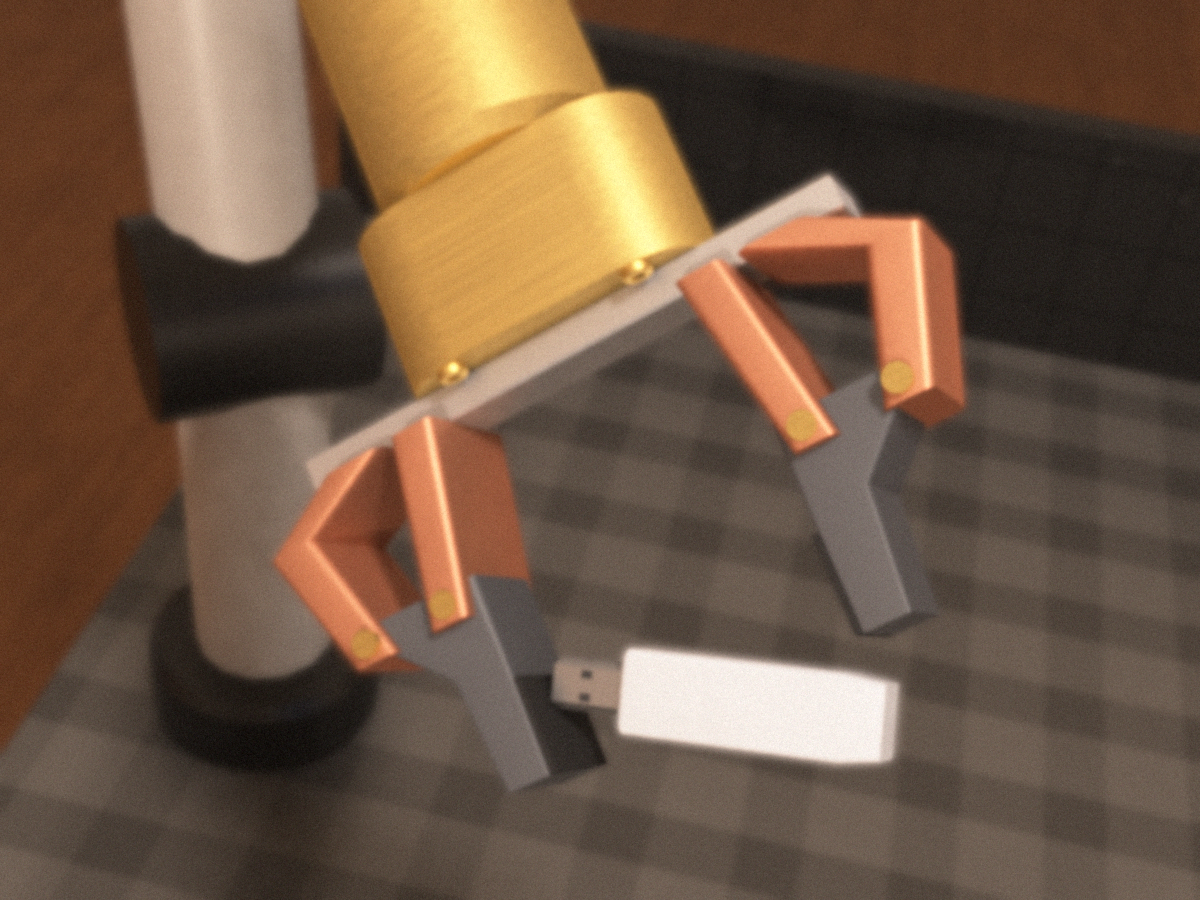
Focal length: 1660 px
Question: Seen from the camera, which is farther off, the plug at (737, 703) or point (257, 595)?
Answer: point (257, 595)

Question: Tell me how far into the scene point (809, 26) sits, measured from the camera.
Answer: 103.6 inches

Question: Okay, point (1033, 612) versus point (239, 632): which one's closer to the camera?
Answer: point (239, 632)

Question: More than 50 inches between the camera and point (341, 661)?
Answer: no

